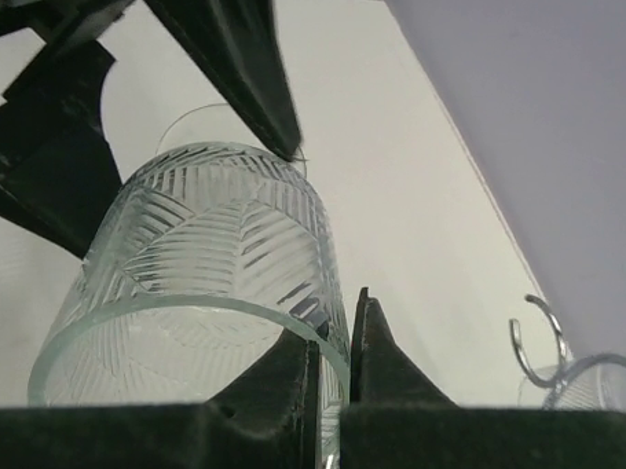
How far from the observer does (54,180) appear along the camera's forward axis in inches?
7.93

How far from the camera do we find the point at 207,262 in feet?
0.36

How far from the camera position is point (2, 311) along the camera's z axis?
1.180ft

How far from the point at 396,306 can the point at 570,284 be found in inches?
10.37

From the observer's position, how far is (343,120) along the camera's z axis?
23.96 inches

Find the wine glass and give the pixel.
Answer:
(204, 257)

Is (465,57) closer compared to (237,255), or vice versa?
(237,255)

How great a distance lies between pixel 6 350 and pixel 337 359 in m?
0.32

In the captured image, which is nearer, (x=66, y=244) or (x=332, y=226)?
(x=66, y=244)

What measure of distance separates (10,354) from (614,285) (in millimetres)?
600

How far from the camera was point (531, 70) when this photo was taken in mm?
632

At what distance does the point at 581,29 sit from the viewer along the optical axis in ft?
1.89

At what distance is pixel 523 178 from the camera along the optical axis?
668 millimetres

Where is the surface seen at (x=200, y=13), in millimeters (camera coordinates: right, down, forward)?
(-29, -57, 143)

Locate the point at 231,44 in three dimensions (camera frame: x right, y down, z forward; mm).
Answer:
(-22, -51, 148)

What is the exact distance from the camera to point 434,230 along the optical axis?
61.2 centimetres

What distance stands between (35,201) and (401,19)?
0.68 m
